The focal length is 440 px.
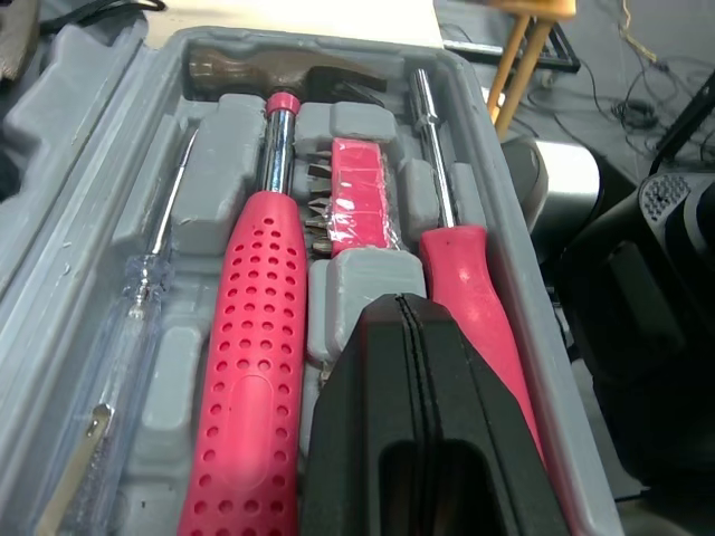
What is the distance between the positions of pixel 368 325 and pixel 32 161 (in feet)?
0.375

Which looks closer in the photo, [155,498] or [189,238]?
[155,498]

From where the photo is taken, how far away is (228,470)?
0.081 metres

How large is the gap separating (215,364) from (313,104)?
10.7 centimetres

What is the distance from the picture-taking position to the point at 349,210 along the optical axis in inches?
5.28

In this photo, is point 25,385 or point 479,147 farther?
point 479,147

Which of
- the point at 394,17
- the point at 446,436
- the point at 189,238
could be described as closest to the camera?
the point at 446,436

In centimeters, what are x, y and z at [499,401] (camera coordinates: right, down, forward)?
(2.0, 1.9, 6.4)

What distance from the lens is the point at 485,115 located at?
17.2cm

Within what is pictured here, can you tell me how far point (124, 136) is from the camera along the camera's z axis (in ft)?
0.445

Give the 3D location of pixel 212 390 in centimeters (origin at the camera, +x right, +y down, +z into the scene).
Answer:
(-3.3, 2.6, 9.3)

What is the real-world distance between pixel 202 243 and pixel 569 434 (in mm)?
105

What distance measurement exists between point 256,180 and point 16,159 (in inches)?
2.65

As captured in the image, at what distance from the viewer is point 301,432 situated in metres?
0.093

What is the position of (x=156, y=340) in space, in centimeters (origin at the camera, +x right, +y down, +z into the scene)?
(-5.1, 1.7, 10.5)

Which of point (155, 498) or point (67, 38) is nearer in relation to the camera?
point (155, 498)

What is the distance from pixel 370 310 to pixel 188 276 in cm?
6.0

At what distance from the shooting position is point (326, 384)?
0.235 ft

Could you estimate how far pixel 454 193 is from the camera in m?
0.150

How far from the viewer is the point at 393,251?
121 millimetres

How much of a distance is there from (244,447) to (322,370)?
27 mm

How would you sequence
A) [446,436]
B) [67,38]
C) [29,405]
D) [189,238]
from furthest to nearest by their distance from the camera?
1. [67,38]
2. [189,238]
3. [29,405]
4. [446,436]

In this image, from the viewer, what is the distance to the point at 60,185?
11.9cm
